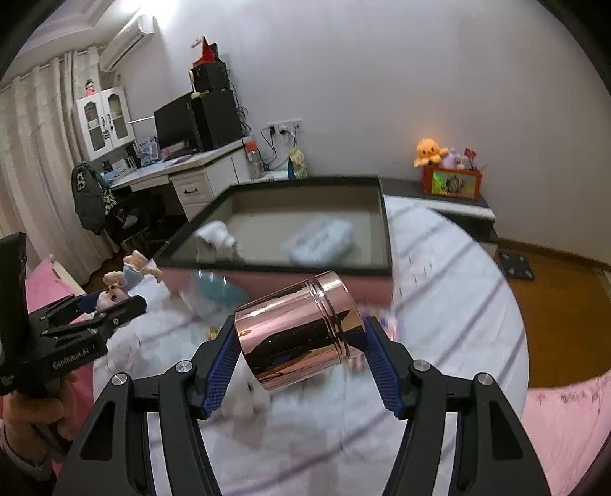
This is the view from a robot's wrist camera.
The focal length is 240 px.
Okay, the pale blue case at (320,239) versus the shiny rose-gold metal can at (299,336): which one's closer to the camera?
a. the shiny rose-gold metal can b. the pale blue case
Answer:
a
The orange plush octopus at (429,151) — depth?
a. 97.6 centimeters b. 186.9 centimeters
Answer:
a
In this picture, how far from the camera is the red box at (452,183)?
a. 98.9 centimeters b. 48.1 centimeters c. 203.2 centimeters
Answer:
a
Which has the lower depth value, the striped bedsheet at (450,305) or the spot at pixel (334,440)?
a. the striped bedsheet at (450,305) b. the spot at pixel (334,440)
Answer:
b
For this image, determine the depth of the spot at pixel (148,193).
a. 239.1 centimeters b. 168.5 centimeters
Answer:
b
